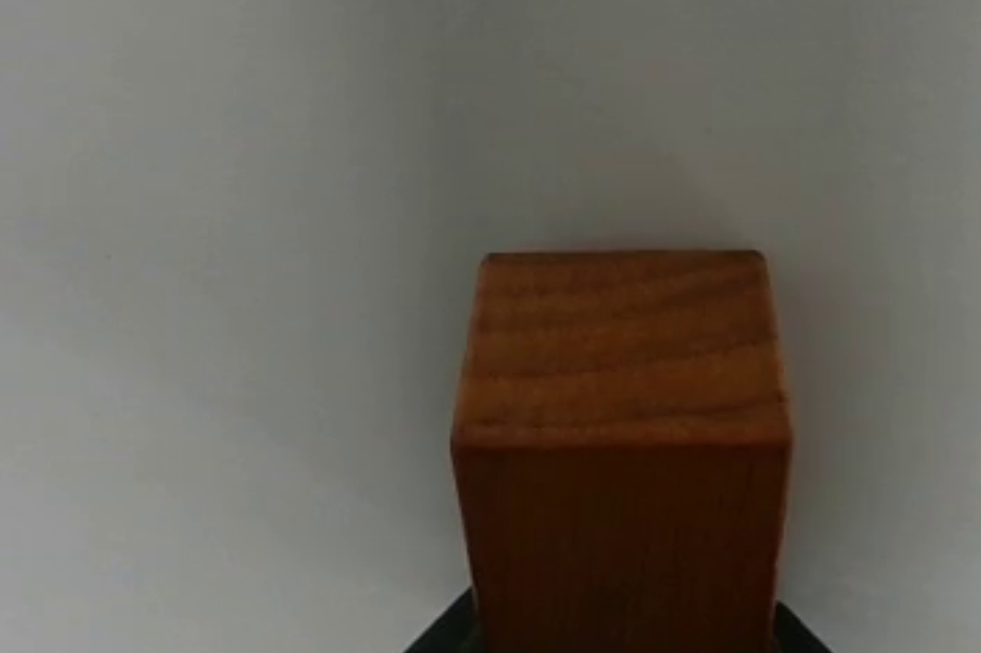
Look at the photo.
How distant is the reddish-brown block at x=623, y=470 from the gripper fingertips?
It's 6.0 cm.
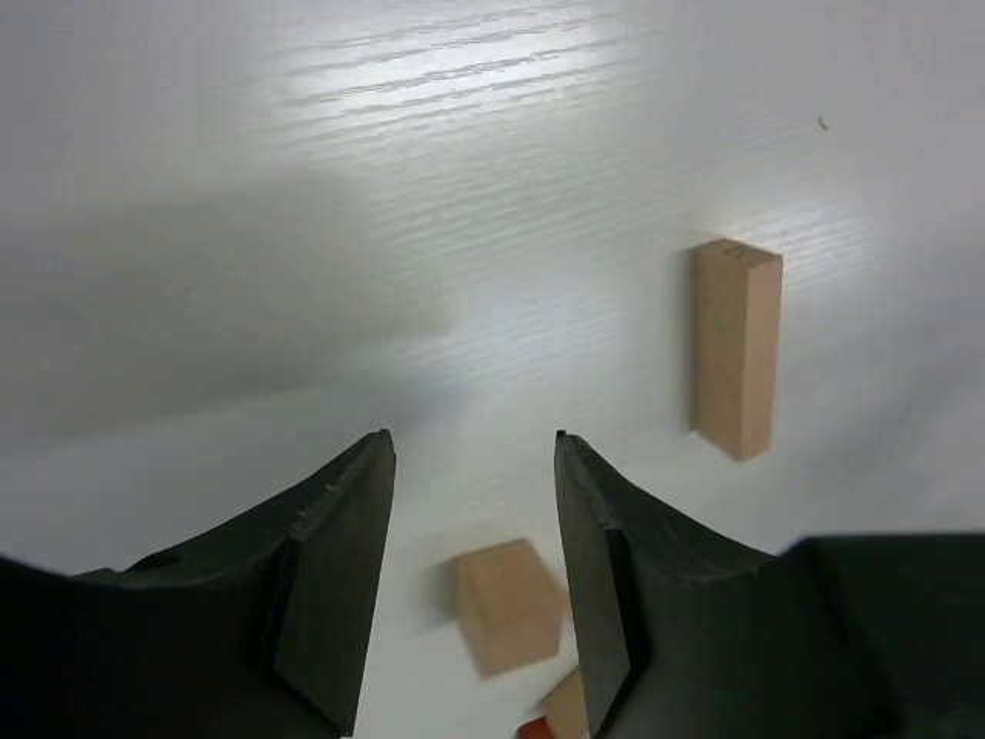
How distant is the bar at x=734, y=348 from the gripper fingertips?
It's 9.8 cm.
